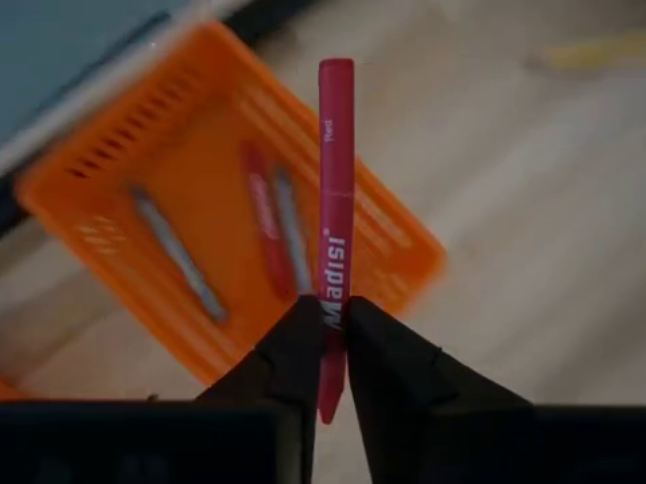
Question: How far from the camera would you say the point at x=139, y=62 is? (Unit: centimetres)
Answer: 22.7 centimetres or so.

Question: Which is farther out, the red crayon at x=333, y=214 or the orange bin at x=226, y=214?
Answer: I'd go with the orange bin.

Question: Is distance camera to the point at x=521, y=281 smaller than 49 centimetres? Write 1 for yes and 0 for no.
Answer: 1

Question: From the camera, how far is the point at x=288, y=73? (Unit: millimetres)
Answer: The camera is 246 millimetres from the point at x=288, y=73.

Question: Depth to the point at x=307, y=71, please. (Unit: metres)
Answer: About 0.247 metres from the camera.

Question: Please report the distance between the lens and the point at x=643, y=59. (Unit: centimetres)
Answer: I'd estimate 27.2 centimetres.

